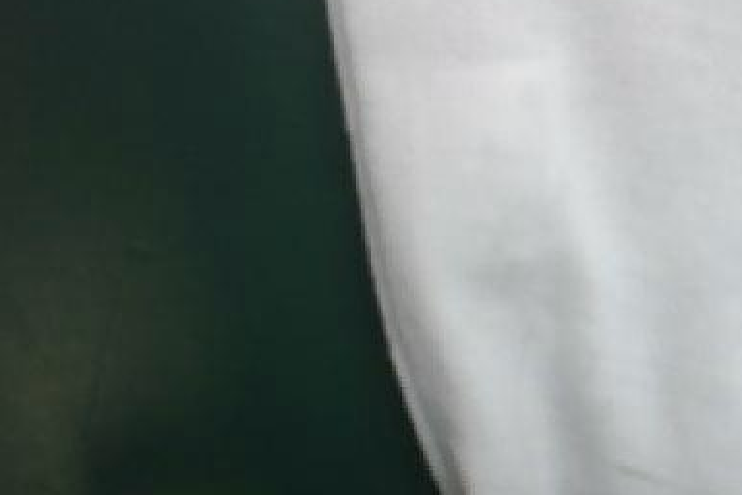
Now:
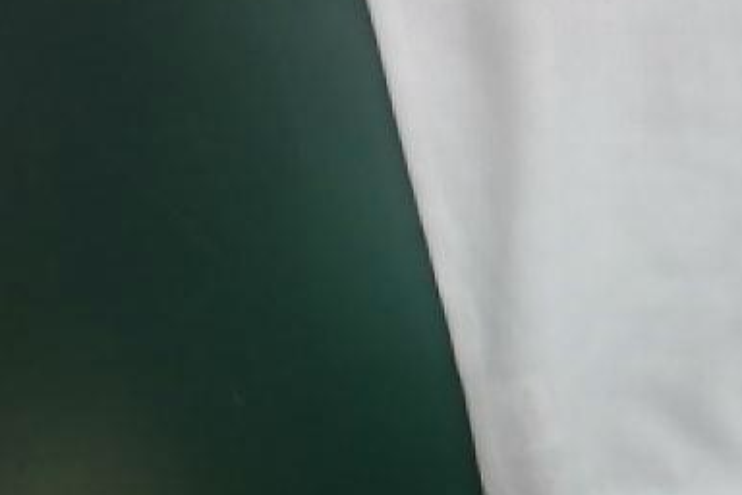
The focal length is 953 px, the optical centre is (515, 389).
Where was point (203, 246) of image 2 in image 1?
out of view
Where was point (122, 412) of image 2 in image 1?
out of view
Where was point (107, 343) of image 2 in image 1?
out of view
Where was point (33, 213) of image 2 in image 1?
out of view
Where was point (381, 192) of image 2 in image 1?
out of view
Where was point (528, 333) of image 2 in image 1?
out of view
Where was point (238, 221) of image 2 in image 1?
out of view
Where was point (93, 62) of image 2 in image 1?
out of view
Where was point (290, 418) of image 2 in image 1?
out of view
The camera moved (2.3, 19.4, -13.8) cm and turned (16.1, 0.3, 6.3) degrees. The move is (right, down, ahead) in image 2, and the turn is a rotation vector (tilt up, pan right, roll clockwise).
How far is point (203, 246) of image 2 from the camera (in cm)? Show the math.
Same point in image 1: out of view, so can't triangulate
Depth ~ 24.3 cm
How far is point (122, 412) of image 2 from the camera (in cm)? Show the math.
Same point in image 1: out of view, so can't triangulate
Depth ~ 24.1 cm
